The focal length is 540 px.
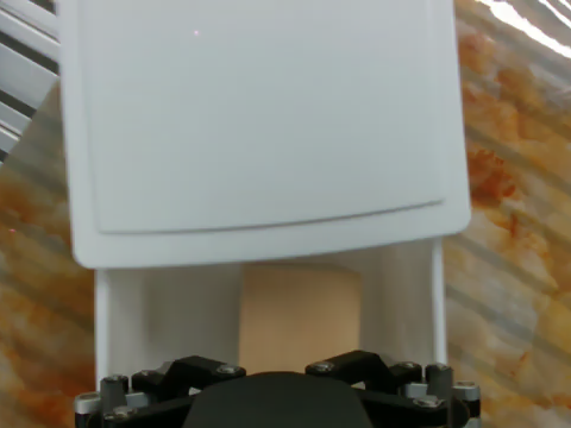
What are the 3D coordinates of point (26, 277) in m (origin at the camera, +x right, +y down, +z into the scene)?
(-0.200, 0.049, 0.413)

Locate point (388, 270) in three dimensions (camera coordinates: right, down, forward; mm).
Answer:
(61, 34, 321)

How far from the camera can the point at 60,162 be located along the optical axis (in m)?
0.417

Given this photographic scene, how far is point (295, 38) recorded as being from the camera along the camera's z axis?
22.8 centimetres

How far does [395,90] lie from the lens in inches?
9.07

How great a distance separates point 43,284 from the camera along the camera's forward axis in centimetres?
41.4

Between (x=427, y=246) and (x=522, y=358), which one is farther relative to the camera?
(x=522, y=358)

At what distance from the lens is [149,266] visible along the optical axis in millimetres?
224

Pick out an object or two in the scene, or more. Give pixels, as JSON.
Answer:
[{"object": "tan wooden cube", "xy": [299, 312]}]

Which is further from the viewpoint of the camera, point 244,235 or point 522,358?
point 522,358

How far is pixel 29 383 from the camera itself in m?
0.411

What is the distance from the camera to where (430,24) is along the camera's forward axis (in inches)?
9.13

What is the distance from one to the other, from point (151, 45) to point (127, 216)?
0.072 meters

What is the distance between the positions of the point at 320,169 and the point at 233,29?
69 millimetres

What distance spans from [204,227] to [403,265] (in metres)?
0.121

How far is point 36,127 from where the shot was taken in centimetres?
41.7

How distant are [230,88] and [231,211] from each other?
0.051 m

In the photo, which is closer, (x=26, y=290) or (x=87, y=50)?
(x=87, y=50)
